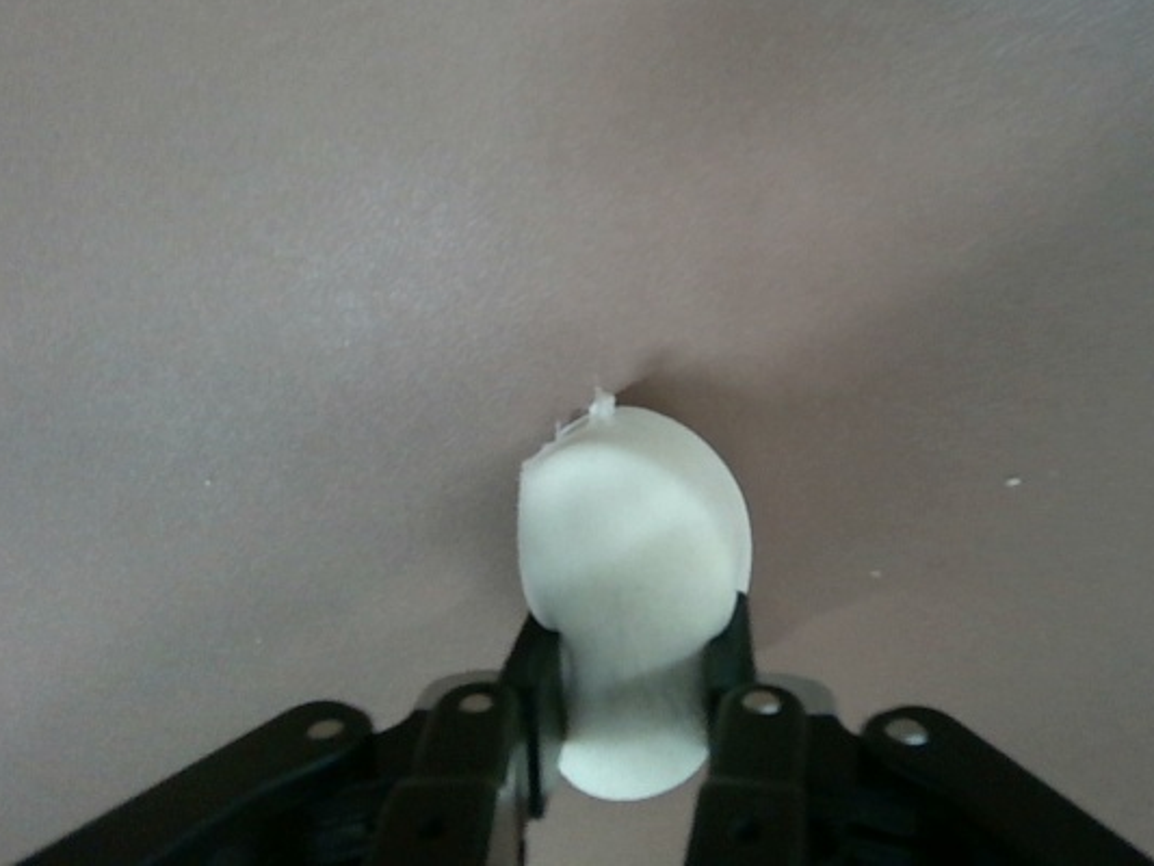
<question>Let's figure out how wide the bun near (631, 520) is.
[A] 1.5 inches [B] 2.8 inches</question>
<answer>[A] 1.5 inches</answer>
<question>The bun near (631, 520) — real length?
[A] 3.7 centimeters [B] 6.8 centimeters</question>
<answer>[B] 6.8 centimeters</answer>
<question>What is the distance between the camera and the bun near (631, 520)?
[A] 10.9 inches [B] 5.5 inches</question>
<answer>[B] 5.5 inches</answer>
